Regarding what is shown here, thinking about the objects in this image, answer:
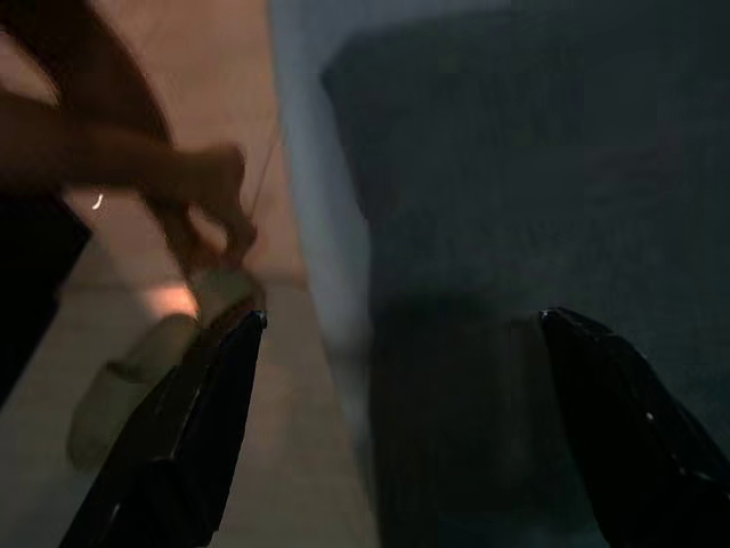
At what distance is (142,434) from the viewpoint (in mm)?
71

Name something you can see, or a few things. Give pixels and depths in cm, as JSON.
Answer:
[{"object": "pillow", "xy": [536, 170], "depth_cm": 14.8}]

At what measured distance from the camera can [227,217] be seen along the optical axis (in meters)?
0.734

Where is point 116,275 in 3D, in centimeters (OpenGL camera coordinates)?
(-47.7, -1.1, -86.6)

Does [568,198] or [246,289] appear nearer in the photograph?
[568,198]

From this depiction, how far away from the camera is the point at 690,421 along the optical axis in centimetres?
7.3

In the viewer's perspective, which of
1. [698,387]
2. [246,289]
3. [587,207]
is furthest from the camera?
[246,289]

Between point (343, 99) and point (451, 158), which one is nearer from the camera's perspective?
point (451, 158)

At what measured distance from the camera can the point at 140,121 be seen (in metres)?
0.598

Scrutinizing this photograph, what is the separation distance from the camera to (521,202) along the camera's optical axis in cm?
14.3

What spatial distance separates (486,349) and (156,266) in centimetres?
85.7

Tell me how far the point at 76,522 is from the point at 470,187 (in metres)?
0.133

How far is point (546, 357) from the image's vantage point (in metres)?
0.112

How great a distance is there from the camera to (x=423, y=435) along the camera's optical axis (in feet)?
0.374

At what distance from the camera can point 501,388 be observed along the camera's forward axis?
113mm

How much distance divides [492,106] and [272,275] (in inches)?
26.40

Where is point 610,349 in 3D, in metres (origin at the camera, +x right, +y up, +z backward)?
(0.045, -0.015, -0.086)
